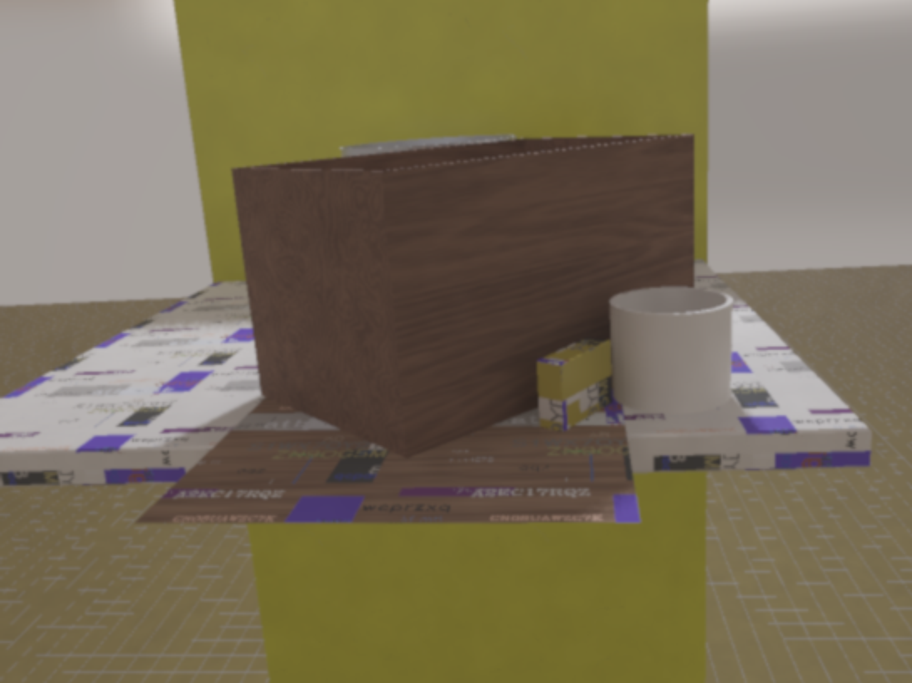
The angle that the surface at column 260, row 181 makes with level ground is 90°.
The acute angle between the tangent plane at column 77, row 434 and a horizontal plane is 0°.
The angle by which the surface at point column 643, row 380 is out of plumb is 1°.
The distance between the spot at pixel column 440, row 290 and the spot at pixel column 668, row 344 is 6.8 inches.
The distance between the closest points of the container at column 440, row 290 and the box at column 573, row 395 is 0.7 inches.
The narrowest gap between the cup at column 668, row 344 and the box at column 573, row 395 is 0.2 inches.
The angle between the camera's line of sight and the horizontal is 15°.
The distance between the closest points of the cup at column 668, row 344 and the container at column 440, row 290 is 0.6 inches.
